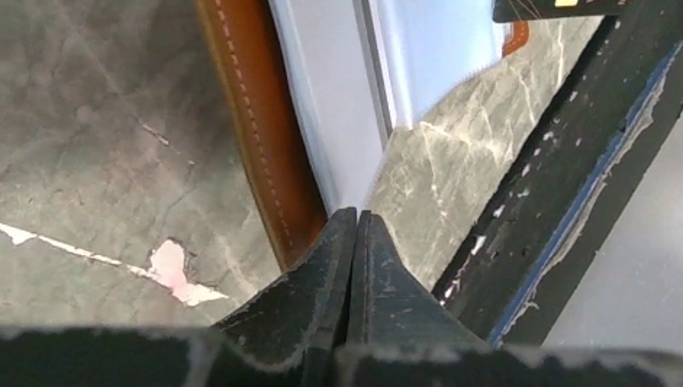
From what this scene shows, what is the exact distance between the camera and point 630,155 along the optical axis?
1.111 ft

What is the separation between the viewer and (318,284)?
0.321 feet

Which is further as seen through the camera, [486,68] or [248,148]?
[486,68]

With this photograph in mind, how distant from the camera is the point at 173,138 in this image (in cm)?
17.2

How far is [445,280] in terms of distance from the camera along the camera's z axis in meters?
0.285

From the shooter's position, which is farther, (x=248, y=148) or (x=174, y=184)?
(x=174, y=184)

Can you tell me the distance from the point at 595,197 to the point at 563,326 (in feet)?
0.306

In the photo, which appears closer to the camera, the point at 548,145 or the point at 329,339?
the point at 329,339

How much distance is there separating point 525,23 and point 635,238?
0.744ft

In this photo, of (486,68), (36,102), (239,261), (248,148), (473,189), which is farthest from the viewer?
(473,189)

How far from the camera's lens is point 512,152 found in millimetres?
275

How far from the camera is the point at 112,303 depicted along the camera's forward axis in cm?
18.3

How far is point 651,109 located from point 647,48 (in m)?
0.038

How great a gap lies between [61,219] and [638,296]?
16.33 inches

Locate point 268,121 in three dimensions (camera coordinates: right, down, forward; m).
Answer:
(-0.014, -0.015, 0.128)

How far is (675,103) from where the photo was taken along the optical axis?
0.348 meters

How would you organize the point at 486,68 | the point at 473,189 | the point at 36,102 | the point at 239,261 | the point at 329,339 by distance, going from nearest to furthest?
the point at 329,339, the point at 36,102, the point at 239,261, the point at 486,68, the point at 473,189

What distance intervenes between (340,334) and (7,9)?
0.105 meters

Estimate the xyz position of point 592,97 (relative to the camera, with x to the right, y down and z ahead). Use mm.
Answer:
(123, -47, 297)

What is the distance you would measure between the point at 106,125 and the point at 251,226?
5.9 centimetres

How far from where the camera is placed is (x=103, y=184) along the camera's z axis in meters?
0.166

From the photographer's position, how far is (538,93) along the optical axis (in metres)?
0.269

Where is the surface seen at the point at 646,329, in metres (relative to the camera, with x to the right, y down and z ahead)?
(0.246, 0.110, 0.494)
